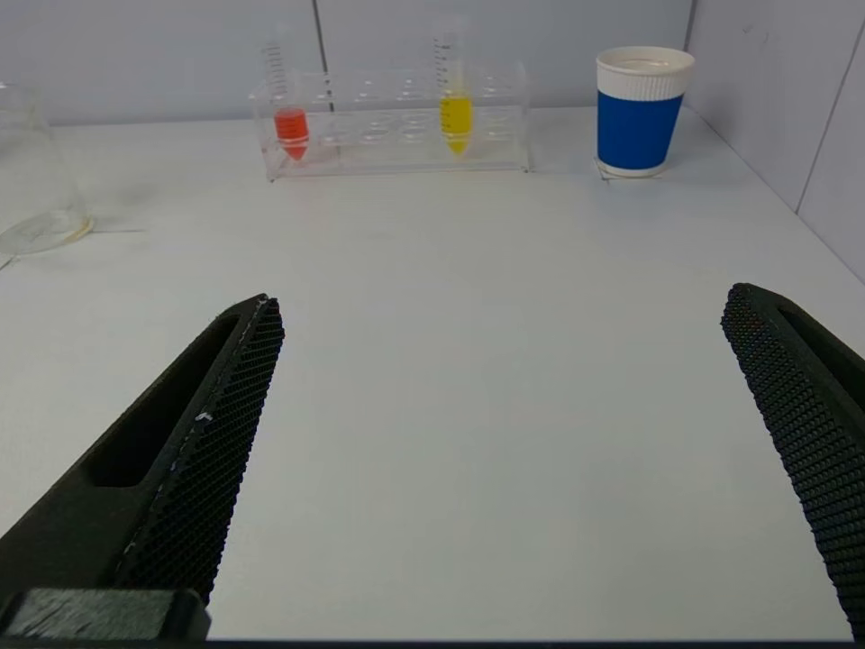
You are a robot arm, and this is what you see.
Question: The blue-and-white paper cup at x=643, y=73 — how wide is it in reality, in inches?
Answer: 2.4in wide.

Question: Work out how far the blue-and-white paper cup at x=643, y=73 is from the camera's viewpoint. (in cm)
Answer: Somewhere near 44.4cm.

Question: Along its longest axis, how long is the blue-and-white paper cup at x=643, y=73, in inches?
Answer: 4.3in, roughly.

